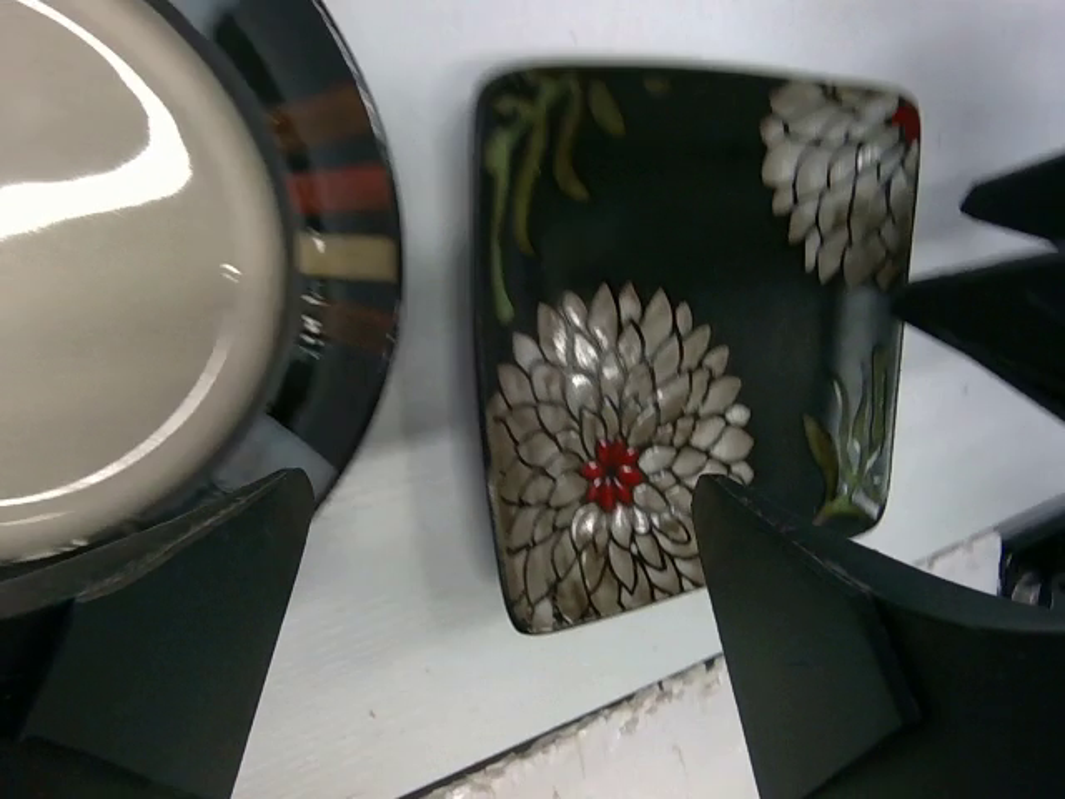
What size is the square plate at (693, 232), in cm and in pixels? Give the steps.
Physical size ≈ 19.1 cm
Edge pixels: (692, 588), (698, 71)
Apparent size = √((698 - 692)² + (588 - 71)²) = 517 px
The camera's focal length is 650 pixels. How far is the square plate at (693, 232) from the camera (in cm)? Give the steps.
Distance from the camera = focal length × physical size / apparent size = 650 × 19.1 / 517 = 24.0 cm
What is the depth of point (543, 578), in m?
0.232
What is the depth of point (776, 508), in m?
0.118
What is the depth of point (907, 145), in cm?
25.7
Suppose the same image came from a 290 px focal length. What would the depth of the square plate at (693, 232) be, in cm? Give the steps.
Distance from the camera = focal length × physical size / apparent size = 290 × 19.1 / 517 = 10.7 cm
